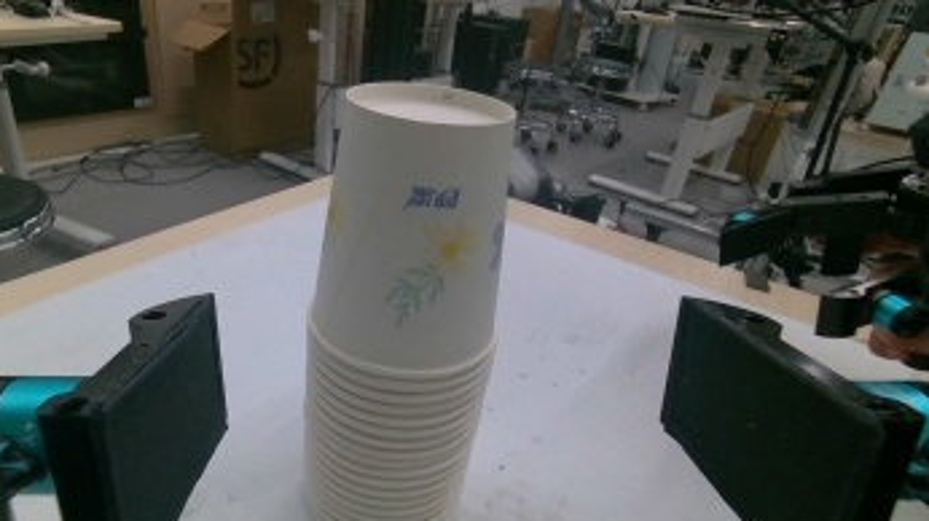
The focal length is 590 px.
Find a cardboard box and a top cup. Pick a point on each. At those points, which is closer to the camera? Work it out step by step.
Cardboard box: pixel (256, 52), depth ≈ 236.8 cm
Top cup: pixel (406, 296), depth ≈ 18.1 cm
Compare the depths: 18.1 < 236.8
Answer: top cup
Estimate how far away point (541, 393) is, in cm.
35.0
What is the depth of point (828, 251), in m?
0.320
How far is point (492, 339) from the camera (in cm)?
21.2
